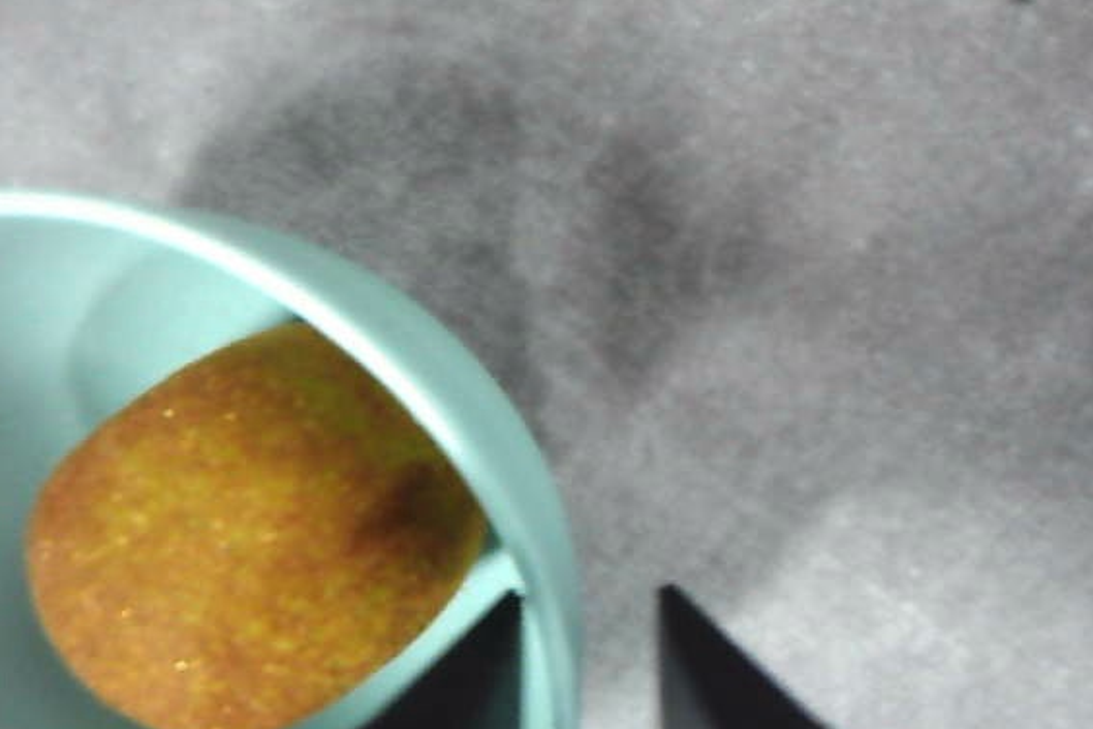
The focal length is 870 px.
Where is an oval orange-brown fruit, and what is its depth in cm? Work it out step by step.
Position in the image: (241, 534)
Opposite edges: (136, 400), (351, 687)
Span in pixels = √((351 - 136)² + (687 - 400)²) = 359 px
Actual span ≈ 5.0 cm
Depth = focal length · actual span / span in pixels = 870 · 5.0 / 359 = 12.1 cm
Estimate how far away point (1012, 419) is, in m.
0.13
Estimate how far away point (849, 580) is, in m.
0.15
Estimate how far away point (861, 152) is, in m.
0.13
